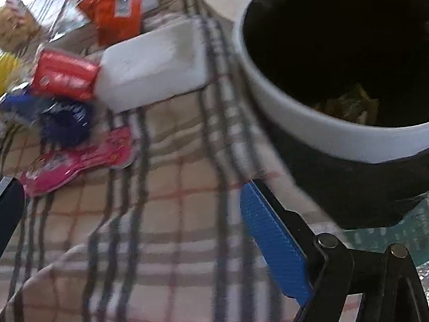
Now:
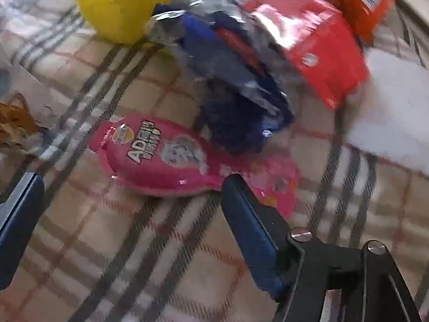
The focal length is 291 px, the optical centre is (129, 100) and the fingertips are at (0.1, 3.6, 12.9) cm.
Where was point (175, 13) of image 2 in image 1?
[2, 98]
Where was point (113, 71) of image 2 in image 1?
out of view
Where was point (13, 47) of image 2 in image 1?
out of view
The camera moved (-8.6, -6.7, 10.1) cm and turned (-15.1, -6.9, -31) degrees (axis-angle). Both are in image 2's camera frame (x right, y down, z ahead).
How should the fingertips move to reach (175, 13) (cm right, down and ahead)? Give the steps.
Same point in image 1: (2, 98)
Lens distortion: too large to triangulate
Depth ~ 13.8 cm
Right of the camera ~ 2.3 cm
Down from the camera ~ -4.3 cm
Offset = (right, down, depth) - fingertips = (2.3, -4.3, 13.8) - (0.1, 3.6, 12.9) = (2.2, -7.9, 0.9) cm
Between the fingers? no
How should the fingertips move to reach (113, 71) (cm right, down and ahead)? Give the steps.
Same point in image 1: out of view, so can't triangulate
Depth ~ 19.4 cm
Right of the camera = (x - centre x) * depth / focal length = (113 - 129) * 19.4 / 291 = -1.1 cm
Down from the camera = (y - centre y) * depth / focal length = (71 - 100) * 19.4 / 291 = -1.9 cm
Offset = (right, down, depth) - fingertips = (-1.1, -1.9, 19.4) - (0.1, 3.6, 12.9) = (-1.2, -5.5, 6.5) cm
Between the fingers? no
